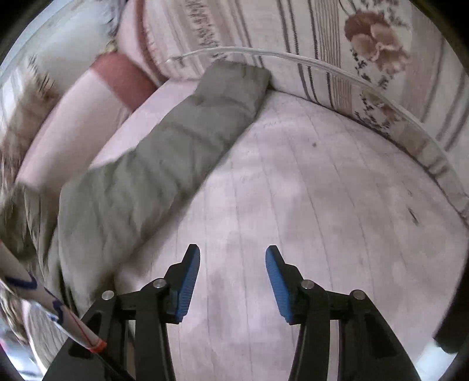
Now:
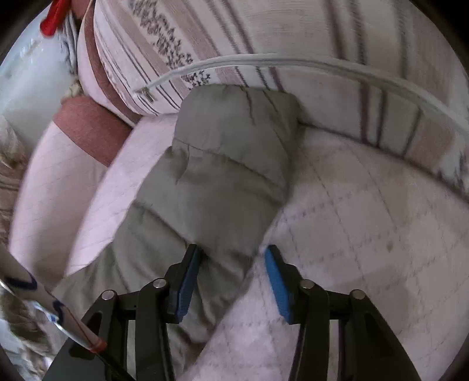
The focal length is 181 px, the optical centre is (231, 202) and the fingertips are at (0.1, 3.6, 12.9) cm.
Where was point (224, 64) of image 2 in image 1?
[236, 51]
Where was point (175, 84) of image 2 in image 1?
[201, 58]
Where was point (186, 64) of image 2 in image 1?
[213, 47]
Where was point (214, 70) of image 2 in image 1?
[230, 53]
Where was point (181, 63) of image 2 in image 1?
[210, 46]
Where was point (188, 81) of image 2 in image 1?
[212, 57]
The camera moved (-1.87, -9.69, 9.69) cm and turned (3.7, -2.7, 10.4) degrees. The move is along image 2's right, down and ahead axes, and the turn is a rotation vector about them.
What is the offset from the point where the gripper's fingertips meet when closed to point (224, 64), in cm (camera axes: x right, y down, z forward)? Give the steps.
Same point in image 1: (236, 51)
Lens distortion: too large to triangulate
Estimated depth ≈ 13.5 cm
Right of the camera ≈ -0.6 cm
Down from the camera ≈ -13.0 cm
From the fingertips = (right, down, depth) − fingertips = (-0.6, -13.0, 13.5) − (0.1, 3.6, 12.9) = (-0.7, -16.6, 0.6) cm
Would the fingertips close on that exact spot? no
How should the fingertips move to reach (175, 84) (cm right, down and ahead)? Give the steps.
Same point in image 1: (201, 58)
Lens distortion: too large to triangulate
Estimated depth ≈ 20.2 cm
Right of the camera ≈ -7.7 cm
Down from the camera ≈ -16.2 cm
From the fingertips = (right, down, depth) − fingertips = (-7.7, -16.2, 20.2) − (0.1, 3.6, 12.9) = (-7.8, -19.8, 7.3) cm
Would the fingertips close on that exact spot? no
